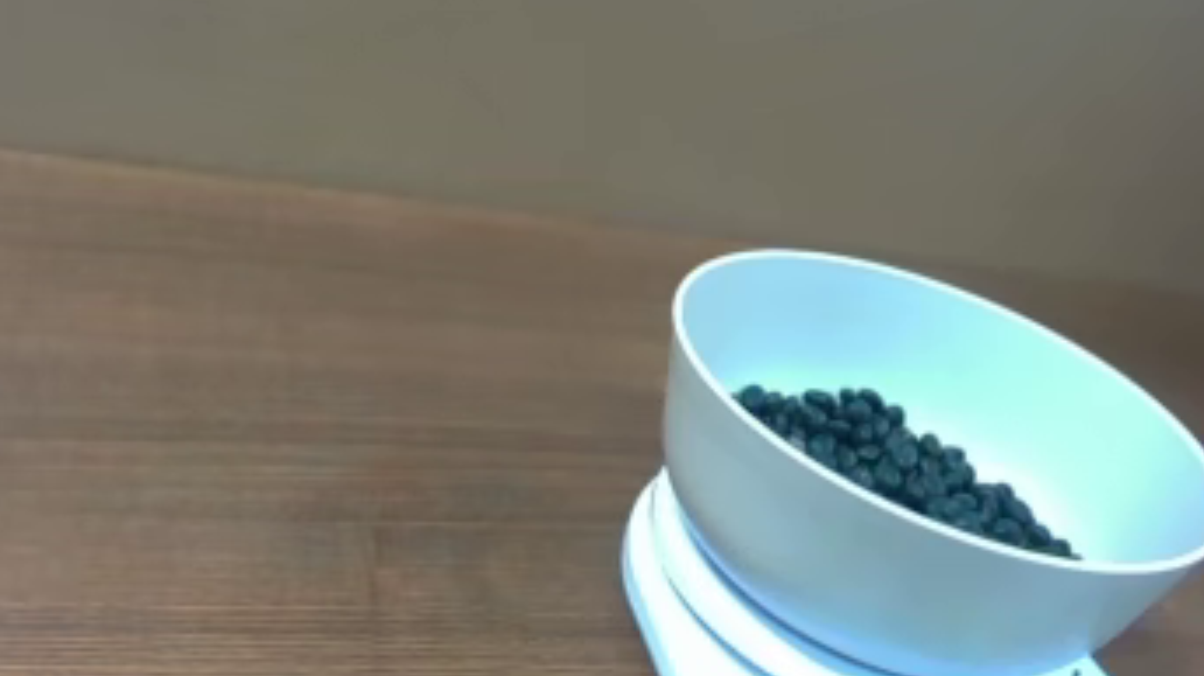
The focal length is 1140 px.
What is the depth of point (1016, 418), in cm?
40.3
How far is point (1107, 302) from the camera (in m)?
0.74
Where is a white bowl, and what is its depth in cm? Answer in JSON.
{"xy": [960, 611], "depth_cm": 27.9}
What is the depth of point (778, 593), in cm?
30.8
